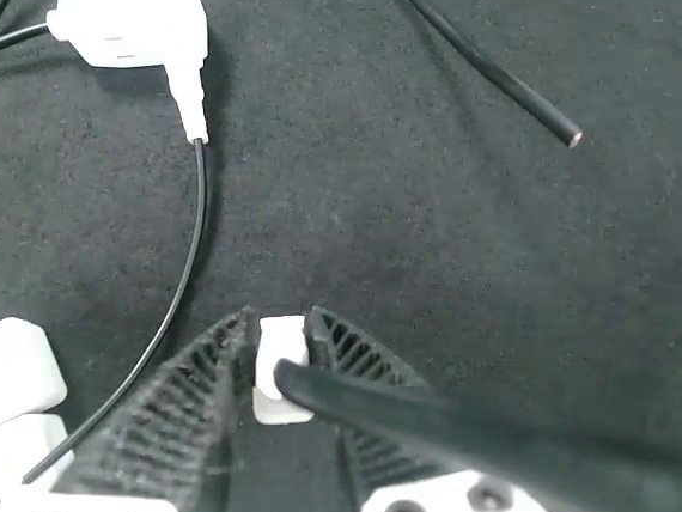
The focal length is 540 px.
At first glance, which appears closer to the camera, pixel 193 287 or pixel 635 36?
pixel 193 287

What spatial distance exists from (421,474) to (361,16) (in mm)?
193

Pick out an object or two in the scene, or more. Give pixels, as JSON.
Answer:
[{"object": "small white plug", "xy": [281, 340]}]

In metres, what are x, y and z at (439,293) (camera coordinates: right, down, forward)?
(0.035, 0.014, 0.196)

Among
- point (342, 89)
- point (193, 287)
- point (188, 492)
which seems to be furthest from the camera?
point (342, 89)

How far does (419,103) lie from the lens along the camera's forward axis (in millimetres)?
216

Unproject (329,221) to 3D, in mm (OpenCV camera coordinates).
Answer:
(-4, -13, 201)

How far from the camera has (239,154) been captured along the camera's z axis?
0.676 feet

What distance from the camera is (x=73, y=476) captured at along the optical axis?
0.085m

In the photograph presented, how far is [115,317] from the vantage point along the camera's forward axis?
18.8cm

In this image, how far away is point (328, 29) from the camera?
0.222 meters

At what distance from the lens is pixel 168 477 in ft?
0.280

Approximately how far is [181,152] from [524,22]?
0.491ft

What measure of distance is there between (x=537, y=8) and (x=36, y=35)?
204 mm

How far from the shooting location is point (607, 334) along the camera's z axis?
19.6 cm

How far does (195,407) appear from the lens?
10.0 centimetres

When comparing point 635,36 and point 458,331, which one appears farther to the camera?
point 635,36

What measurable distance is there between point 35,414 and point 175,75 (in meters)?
0.124
